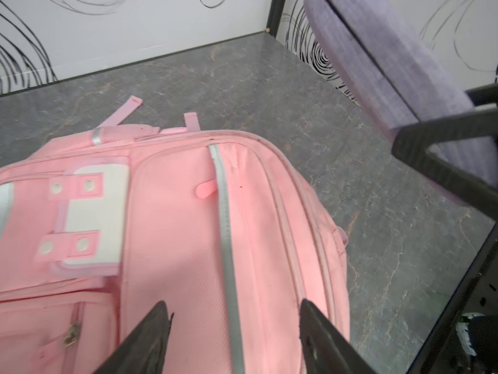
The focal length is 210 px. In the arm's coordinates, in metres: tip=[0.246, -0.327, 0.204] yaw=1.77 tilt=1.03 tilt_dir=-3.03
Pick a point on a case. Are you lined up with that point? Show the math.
Case: at (391, 74)
Spot straight below the gripper: (218, 319)
Offset right in the picture ≈ 0.077 m
Offset up in the picture ≈ 0.100 m
Picture right, in the arm's axes = (cos(yaw), sin(yaw)) = (cos(1.77), sin(1.77)) = (-0.198, 0.980)
Picture up, in the arm's axes = (-sin(yaw), cos(yaw)) = (-0.980, -0.198)
Move = offset right × picture right + offset up × picture up = 0.077 × (-0.198, 0.980) + 0.100 × (-0.980, -0.198) = (-0.113, 0.056) m
Target = tip + move = (0.246, -0.327) + (-0.113, 0.056) = (0.133, -0.271) m
Distance to move = √((-0.113)² + 0.056²) = 0.126 m
Lined up (within 0.02 m)? 0.126 ≥ 0.02, so no
